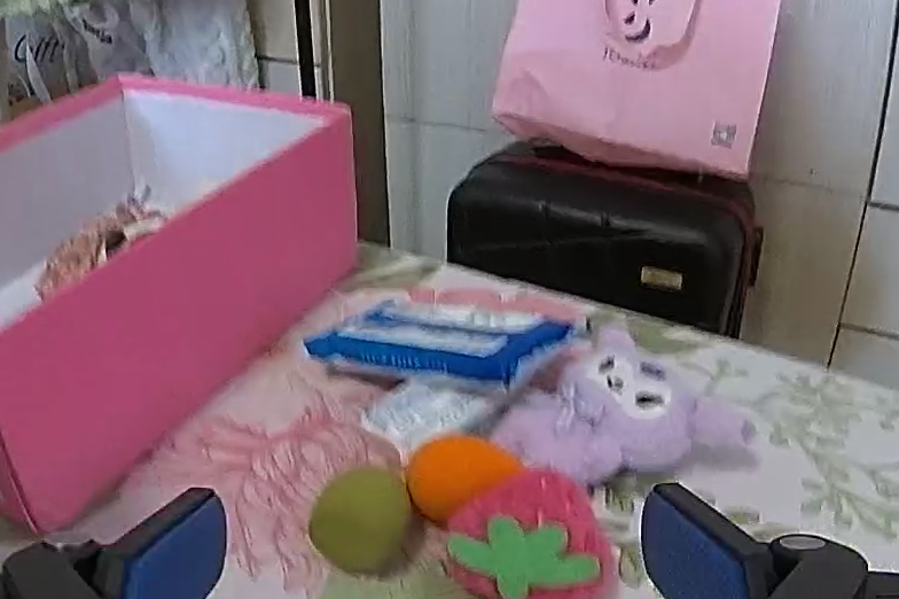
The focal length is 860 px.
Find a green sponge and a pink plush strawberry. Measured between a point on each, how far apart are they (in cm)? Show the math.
Green sponge: at (362, 513), depth ≈ 33.4 cm
Pink plush strawberry: at (529, 550), depth ≈ 30.8 cm
Offset across the image ≈ 6.4 cm
Depth offset = 33.4 - 30.8 = 2.6 cm
Distance = sqrt(offset across the image^2 + depth offset^2) = sqrt(6.4^2 + 2.6^2) = 6.9 cm
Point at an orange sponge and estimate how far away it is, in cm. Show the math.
Location: (459, 467)
Edge pixels: (412, 500), (493, 444)
Apparent size = sqrt((493 - 412)^2 + (500 - 444)^2) = 98 px
Real size ≈ 4.1 cm
Distance = focal length * real size / apparent size = 860 * 4.1 / 98 = 36.0 cm
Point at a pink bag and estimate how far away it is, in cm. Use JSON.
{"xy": [636, 53], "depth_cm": 92.8}
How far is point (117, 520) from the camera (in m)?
0.36
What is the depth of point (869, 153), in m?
0.98
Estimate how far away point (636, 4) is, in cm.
92.4
